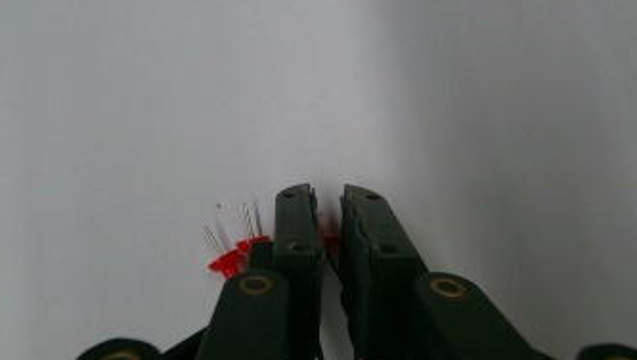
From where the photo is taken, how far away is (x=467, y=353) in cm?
5.5

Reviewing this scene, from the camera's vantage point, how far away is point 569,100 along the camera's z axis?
124 mm

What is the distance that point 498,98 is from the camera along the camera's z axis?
0.124 metres

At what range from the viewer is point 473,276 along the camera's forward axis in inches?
4.38

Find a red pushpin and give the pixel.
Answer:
[326,238]

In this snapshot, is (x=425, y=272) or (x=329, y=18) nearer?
(x=425, y=272)

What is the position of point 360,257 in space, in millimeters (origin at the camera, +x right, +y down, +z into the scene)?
(8, 14, 78)

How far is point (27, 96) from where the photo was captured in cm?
12.7

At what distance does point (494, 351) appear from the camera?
5.6 centimetres

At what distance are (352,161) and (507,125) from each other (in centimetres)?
4.5

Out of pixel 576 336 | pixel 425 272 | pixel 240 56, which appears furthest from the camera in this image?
pixel 240 56

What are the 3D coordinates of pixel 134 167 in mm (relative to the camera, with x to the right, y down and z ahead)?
(-55, -4, 120)

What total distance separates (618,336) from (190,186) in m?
0.117

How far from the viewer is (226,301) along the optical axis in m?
0.063

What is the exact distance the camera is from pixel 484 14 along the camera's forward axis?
0.432 ft

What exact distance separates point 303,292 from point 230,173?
0.183 feet

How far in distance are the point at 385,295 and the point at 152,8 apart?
0.391 feet

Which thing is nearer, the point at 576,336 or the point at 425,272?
the point at 425,272
